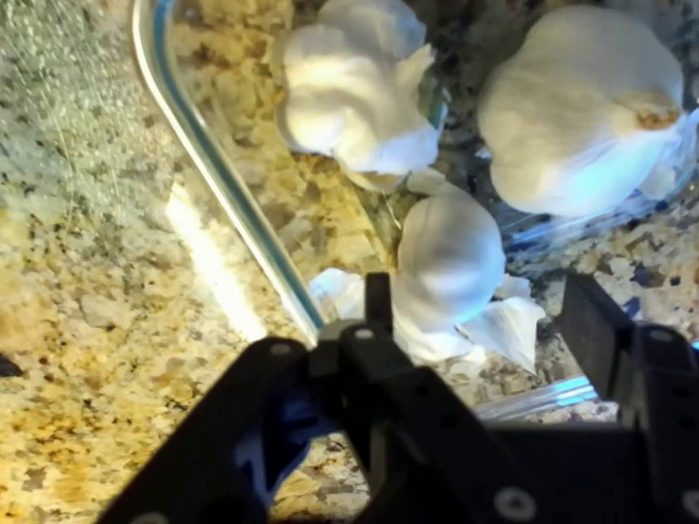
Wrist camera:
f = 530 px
<question>I need the depth offset of the spot at pixel (43, 308) relative to the spot at pixel (60, 46), please. Give it in inches.</question>
<answer>The spot at pixel (43, 308) is 2.2 inches farther back.</answer>
<question>Work out how far the spot at pixel (694, 164) is from the camera's viewpoint. Give it in inches.</question>
<answer>7.5 inches from the camera.</answer>
<question>Estimate, in the real 3D scene, the distance from the spot at pixel (60, 46) to the spot at pixel (268, 146). Give it in inches.</question>
<answer>roughly 2.9 inches</answer>
<question>depth from camera for the spot at pixel (268, 146)
Give it in inches.</question>
<answer>Around 7.7 inches.</answer>
<question>Tell me the distance between the camera and the spot at pixel (684, 51). Give it in inches.</question>
<answer>The depth is 6.8 inches.</answer>
